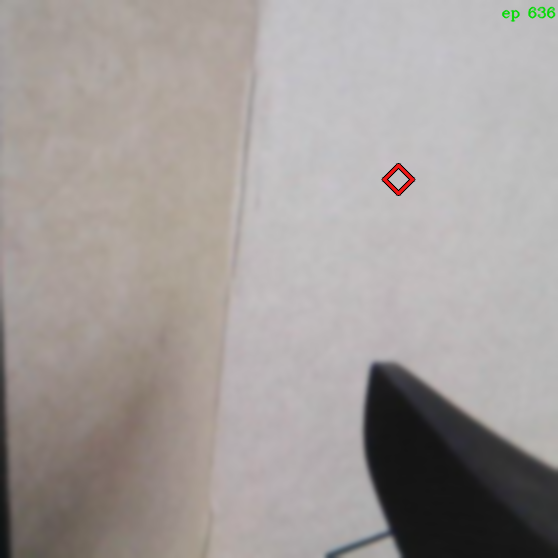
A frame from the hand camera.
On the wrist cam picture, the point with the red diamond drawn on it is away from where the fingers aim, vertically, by 2.3 centimetres up.
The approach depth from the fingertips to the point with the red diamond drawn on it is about 10.5 centimetres.
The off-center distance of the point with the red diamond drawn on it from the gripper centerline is 6.9 centimetres to the right.
